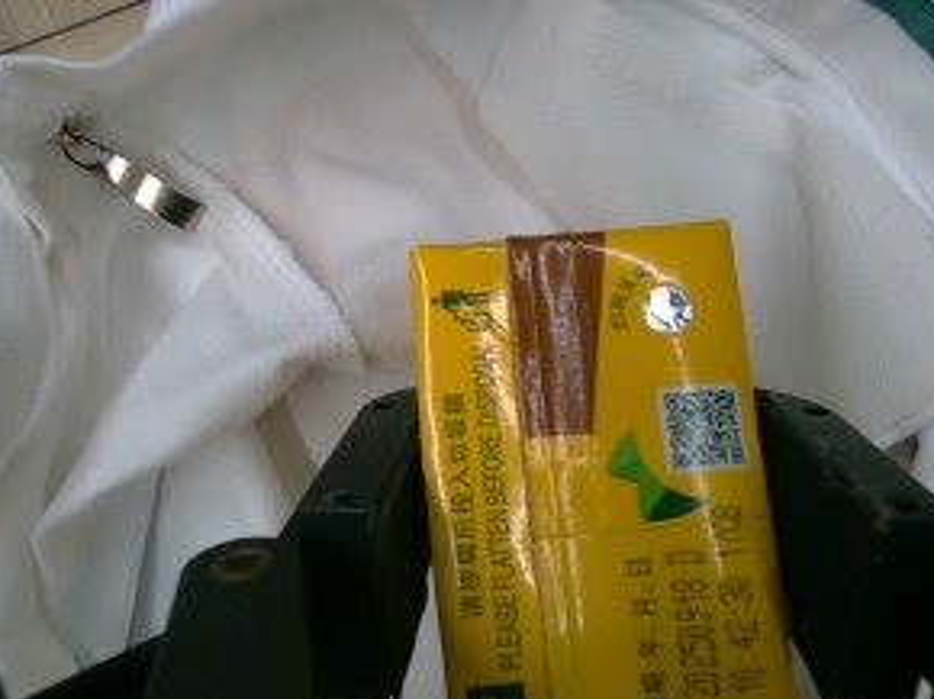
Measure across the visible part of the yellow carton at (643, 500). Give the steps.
Physical span ≈ 3.5 cm
Edges: (433, 520), (763, 490)
Apparent span = sqrt((763 - 433)^2 + (520 - 490)^2) = 331 px
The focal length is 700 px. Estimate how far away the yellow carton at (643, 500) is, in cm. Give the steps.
Distance = focal length * physical span / apparent span = 700 * 3.5 / 331 = 7.4 cm
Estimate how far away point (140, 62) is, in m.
0.142
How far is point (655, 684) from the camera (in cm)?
7.0
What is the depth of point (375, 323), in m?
0.155
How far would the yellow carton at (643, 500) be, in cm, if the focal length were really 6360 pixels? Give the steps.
Distance = focal length * physical span / apparent span = 6360 * 3.5 / 331 = 67.3 cm
